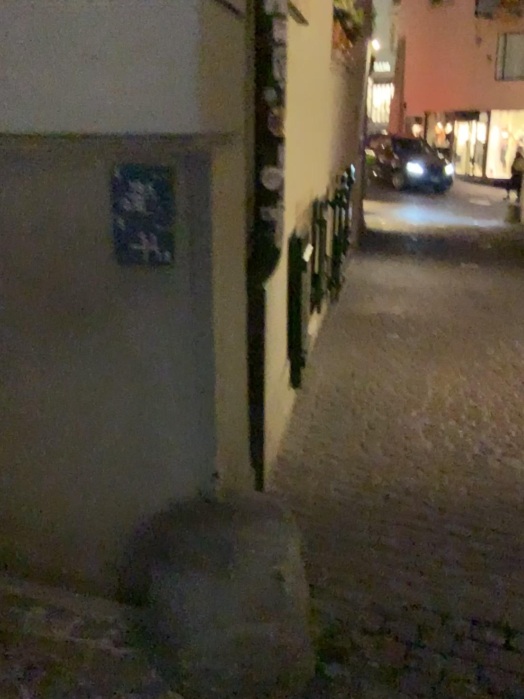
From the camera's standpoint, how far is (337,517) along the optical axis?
2.89 meters

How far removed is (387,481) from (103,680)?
1682 millimetres

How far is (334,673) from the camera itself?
2.01 meters

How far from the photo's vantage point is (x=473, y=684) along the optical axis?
1.98 m

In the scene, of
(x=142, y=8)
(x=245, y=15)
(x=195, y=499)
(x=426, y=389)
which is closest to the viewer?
(x=142, y=8)

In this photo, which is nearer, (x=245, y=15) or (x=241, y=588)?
(x=241, y=588)

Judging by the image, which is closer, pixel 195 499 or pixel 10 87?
pixel 10 87

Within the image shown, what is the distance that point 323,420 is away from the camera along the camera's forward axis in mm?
3928

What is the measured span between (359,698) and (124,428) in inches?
36.0

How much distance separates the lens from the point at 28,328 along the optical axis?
75.6 inches

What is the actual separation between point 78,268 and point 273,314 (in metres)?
1.86

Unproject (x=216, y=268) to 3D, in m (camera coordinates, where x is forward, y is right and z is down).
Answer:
(2.12, -0.13, -0.23)

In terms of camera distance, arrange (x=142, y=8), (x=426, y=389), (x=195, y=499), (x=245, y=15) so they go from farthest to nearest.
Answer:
(x=426, y=389)
(x=245, y=15)
(x=195, y=499)
(x=142, y=8)

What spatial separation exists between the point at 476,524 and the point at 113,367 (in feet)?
5.42

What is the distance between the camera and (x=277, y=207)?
2657 millimetres

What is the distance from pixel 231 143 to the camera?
85.9 inches

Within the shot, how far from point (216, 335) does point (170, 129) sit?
626 mm

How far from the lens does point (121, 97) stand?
5.77 feet

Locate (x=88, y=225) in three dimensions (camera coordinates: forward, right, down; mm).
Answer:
(1812, -412, -295)

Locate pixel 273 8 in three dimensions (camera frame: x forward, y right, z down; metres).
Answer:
(2.35, 0.04, -1.06)

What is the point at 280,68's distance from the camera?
2.65m

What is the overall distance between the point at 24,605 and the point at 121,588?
26 cm

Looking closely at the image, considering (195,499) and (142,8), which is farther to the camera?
(195,499)
